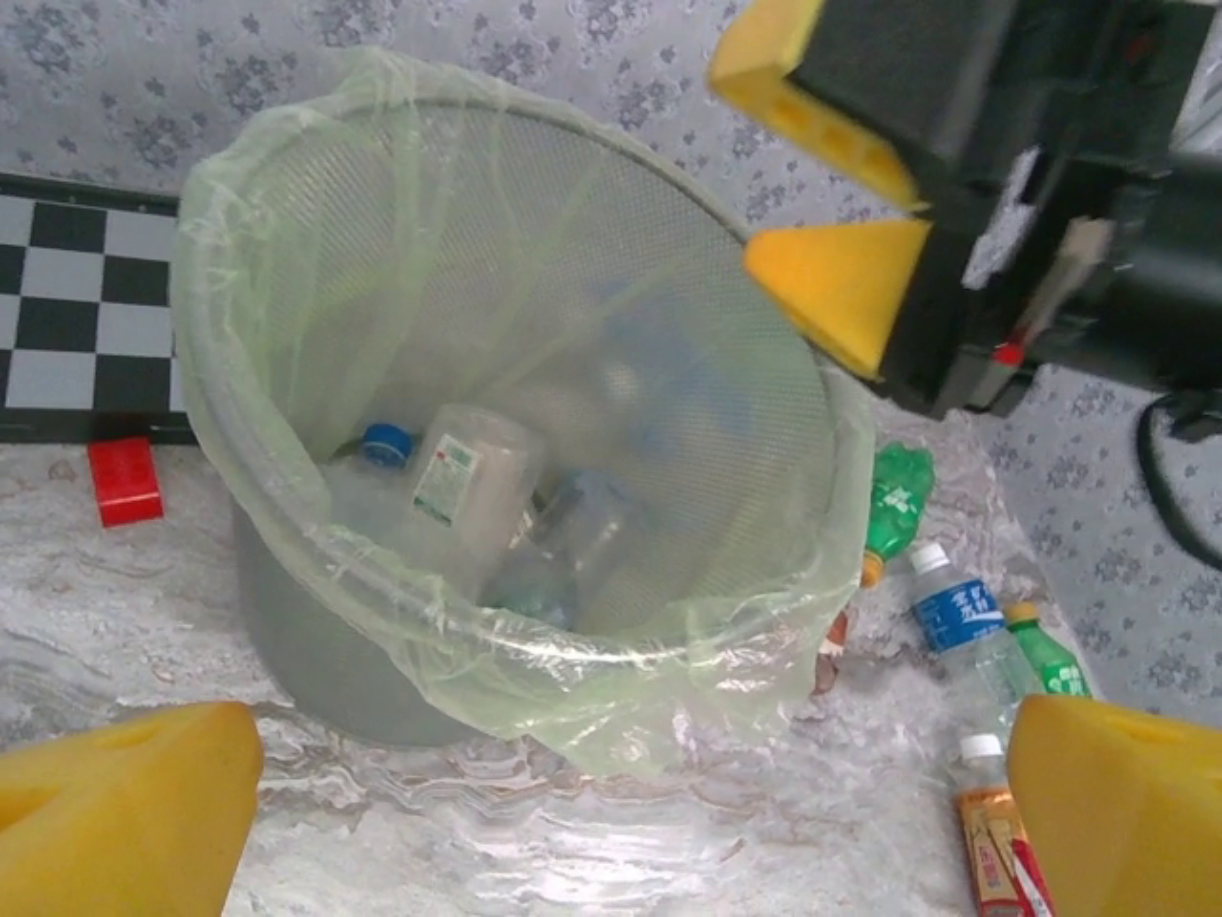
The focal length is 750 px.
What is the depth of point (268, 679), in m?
0.438
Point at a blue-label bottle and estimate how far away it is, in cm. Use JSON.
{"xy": [957, 614], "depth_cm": 63.8}
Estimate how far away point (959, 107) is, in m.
0.137
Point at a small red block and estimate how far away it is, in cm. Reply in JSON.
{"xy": [125, 478], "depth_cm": 44.3}
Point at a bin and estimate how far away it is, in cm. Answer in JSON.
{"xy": [247, 499], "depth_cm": 21.1}
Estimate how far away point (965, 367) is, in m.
0.207
